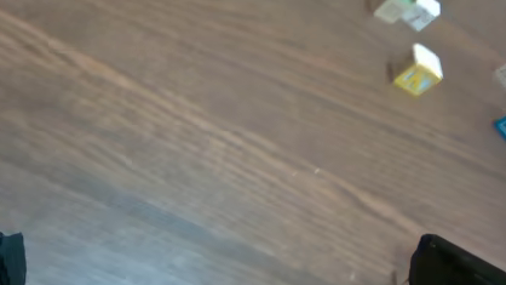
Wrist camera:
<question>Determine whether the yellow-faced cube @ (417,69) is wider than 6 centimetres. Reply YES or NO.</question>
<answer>NO</answer>
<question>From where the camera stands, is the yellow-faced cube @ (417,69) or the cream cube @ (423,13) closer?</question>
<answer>the yellow-faced cube</answer>
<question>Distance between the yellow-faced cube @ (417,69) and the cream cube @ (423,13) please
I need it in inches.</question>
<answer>5.3 inches</answer>
